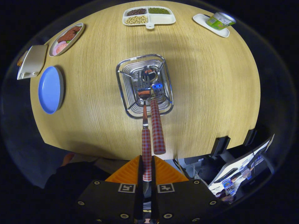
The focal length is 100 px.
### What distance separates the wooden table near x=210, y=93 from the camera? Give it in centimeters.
~23.2 centimeters

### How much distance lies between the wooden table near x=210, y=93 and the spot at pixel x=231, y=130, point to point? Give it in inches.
~7.2 inches

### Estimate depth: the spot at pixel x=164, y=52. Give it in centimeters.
~20.7 centimeters

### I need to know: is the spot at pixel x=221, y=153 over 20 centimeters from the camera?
Yes

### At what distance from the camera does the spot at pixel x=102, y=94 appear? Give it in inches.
~9.8 inches

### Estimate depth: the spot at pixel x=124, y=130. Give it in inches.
~11.0 inches

